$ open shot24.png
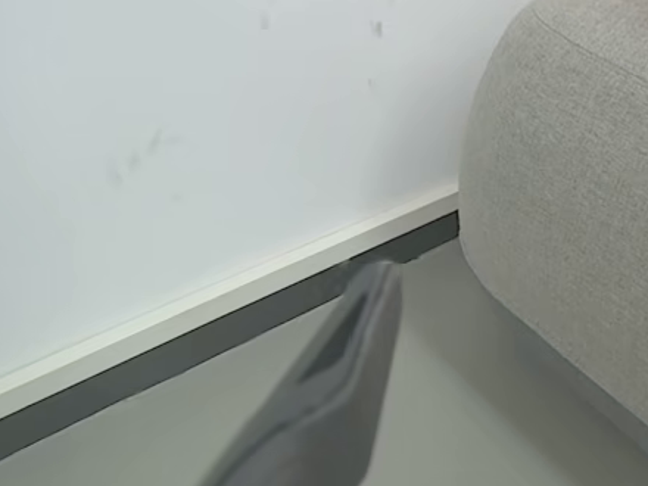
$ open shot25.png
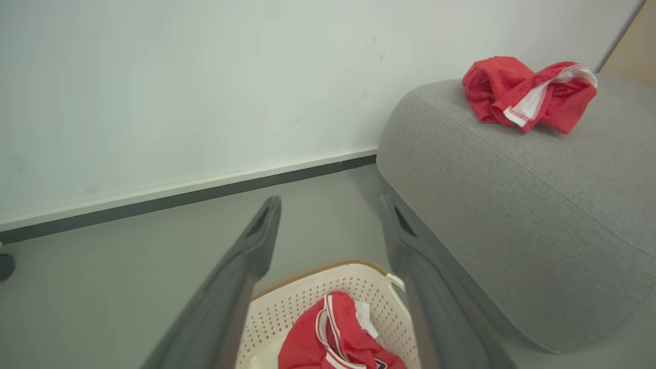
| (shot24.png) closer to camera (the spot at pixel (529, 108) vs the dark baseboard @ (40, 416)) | the spot at pixel (529, 108) |
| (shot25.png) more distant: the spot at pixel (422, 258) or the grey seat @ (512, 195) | the grey seat @ (512, 195) |
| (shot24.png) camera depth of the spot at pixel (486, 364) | 24.0 inches |
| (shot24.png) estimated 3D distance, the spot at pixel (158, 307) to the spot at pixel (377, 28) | 10.6 inches |
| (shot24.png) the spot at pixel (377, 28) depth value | 22.0 inches |
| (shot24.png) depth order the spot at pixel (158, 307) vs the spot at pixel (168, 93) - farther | the spot at pixel (158, 307) |
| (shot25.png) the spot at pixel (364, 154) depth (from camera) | 30.7 inches |
